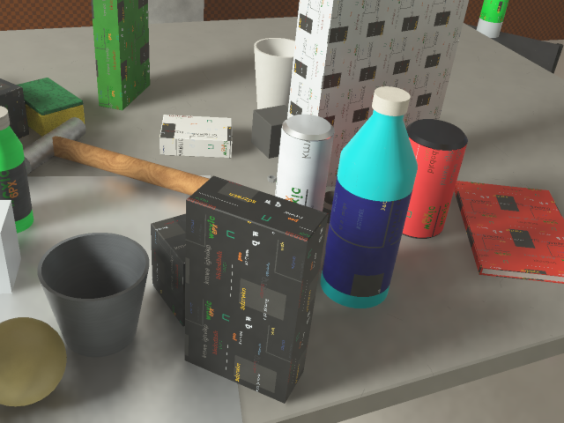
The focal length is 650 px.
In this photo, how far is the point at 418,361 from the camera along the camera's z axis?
1.923 feet

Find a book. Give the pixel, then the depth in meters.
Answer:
[513,231], 0.754 meters

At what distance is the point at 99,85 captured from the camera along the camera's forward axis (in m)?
0.92

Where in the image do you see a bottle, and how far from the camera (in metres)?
[370,205], 0.570 metres

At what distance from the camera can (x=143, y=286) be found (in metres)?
0.54

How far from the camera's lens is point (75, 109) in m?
0.86

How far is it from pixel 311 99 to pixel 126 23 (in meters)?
0.33

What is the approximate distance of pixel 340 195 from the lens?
1.923 ft

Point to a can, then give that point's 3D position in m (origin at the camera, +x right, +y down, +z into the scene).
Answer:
[304,159], at (0.022, -0.051, 0.650)

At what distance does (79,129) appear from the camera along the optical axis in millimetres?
844

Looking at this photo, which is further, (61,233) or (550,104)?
(550,104)

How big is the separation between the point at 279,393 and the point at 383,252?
0.16m

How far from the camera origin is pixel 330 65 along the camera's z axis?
0.69 meters

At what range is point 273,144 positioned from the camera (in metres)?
0.85

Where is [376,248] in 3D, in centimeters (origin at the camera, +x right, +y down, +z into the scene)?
(8.6, 3.3, 59.6)

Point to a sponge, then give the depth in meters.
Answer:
[49, 105], 0.844 meters

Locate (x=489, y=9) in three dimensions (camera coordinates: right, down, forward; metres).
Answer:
(0.532, -0.519, 1.678)

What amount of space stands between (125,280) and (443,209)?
35.2cm

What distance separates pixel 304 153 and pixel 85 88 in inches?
19.00

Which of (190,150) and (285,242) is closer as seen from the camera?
(285,242)

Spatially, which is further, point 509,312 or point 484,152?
point 484,152
